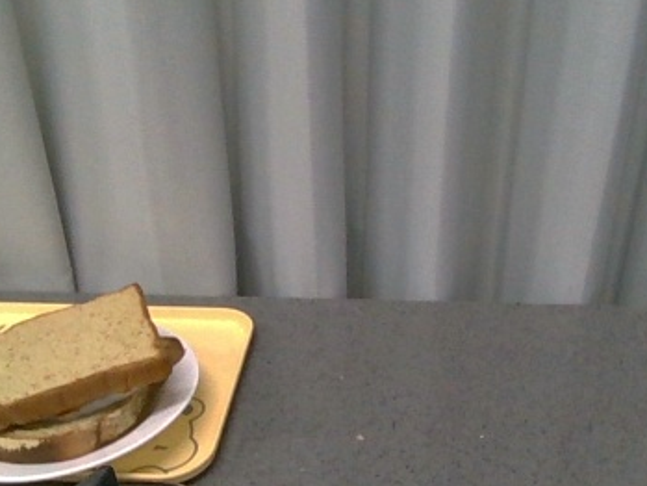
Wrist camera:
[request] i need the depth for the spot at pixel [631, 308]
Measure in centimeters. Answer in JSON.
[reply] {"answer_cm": 74.6}
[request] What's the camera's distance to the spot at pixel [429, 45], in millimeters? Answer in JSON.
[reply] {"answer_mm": 642}
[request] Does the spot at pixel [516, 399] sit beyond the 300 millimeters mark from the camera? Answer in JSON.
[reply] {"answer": true}
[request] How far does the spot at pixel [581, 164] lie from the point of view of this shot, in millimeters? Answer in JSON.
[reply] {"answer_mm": 664}
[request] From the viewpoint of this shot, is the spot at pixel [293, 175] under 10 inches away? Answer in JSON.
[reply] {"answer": false}
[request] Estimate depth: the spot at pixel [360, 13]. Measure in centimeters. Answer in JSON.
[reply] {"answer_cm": 65.9}
